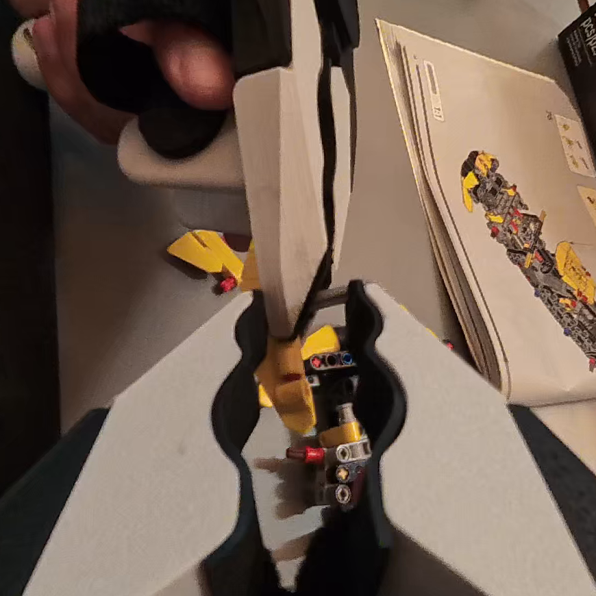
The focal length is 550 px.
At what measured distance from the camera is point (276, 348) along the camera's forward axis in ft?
0.477

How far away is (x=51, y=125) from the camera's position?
24.8cm

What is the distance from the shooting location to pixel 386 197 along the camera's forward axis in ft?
1.081

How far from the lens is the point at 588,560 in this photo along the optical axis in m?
0.064

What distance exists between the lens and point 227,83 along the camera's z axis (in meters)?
0.147

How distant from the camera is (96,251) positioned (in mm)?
234

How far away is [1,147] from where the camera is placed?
210mm
